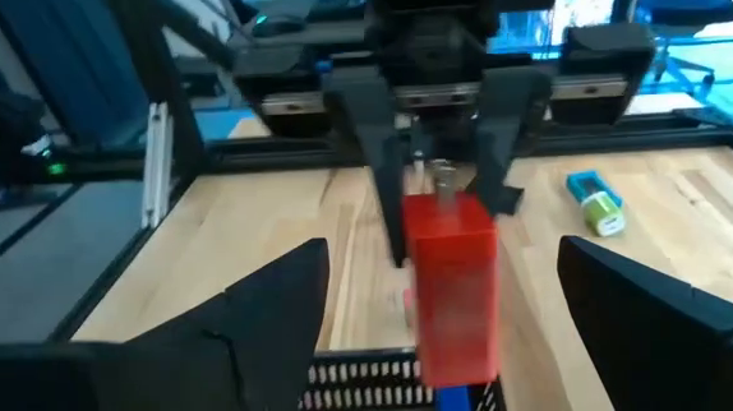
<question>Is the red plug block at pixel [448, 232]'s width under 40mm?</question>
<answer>Yes.</answer>
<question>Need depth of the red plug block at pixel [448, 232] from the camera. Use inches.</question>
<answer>About 4.9in.</answer>
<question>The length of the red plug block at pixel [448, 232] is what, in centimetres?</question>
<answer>About 6.3cm.</answer>
